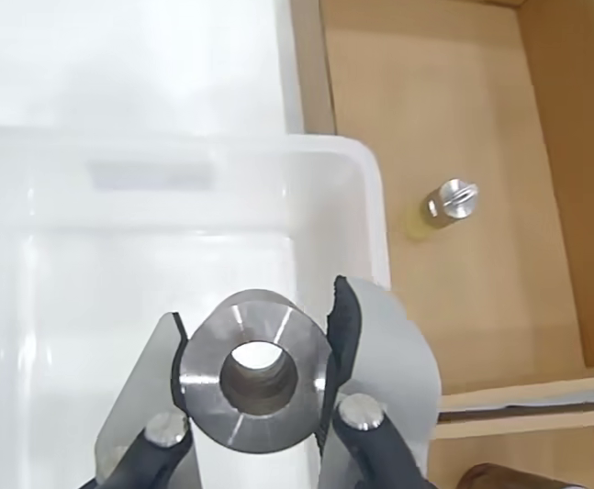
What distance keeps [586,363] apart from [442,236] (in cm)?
14.9

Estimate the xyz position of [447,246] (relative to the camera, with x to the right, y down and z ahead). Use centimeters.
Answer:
(10.7, 0.1, 32.5)

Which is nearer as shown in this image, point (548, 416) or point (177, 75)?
point (548, 416)

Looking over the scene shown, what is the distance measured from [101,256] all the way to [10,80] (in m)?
0.130

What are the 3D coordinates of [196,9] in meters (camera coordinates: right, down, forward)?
(-0.073, -0.167, 0.336)

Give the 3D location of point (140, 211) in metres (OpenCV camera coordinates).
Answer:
(-0.093, -0.019, 0.262)

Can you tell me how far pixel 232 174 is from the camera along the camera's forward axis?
0.228m

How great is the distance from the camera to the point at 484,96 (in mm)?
374

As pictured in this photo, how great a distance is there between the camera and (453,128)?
1.172ft

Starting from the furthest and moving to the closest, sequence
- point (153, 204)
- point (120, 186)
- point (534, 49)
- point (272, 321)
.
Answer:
1. point (534, 49)
2. point (153, 204)
3. point (120, 186)
4. point (272, 321)

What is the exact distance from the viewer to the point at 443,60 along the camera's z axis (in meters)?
0.375

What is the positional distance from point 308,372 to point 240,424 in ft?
0.065

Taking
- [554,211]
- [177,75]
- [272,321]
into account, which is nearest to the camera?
[272,321]

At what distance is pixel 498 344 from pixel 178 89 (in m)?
0.286

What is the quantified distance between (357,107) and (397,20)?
0.298ft

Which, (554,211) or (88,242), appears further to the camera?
(554,211)

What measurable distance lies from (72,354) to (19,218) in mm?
86

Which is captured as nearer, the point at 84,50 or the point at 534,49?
the point at 84,50

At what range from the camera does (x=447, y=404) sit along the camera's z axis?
0.224 m

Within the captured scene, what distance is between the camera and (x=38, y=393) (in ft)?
0.765

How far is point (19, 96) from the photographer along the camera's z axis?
11.17 inches

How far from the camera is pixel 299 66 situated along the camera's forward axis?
0.332 m

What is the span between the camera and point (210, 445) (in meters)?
0.248
